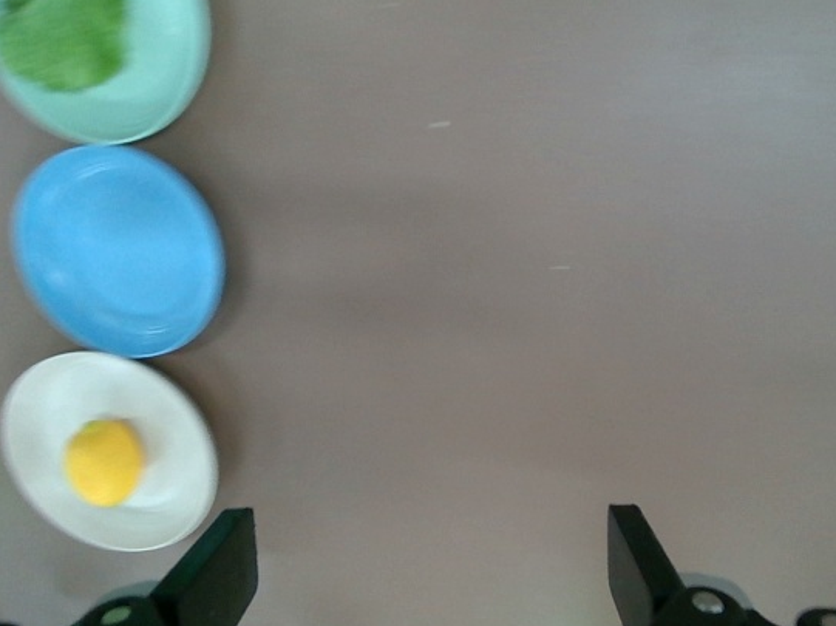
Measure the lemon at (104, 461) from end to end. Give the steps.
Physical size ≈ 8.4 cm
Edge pixels: (104, 419), (104, 506)
Size in the image = 506 − 419 = 87 px
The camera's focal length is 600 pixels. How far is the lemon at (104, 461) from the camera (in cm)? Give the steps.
Depth = focal length × physical size / size in the image = 600 × 8.4 / 87 = 57.9 cm
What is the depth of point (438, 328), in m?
0.552
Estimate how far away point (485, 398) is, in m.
0.563
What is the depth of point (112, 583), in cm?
68.3
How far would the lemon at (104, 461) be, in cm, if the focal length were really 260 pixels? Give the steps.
Depth = focal length × physical size / size in the image = 260 × 8.4 / 87 = 25.1 cm
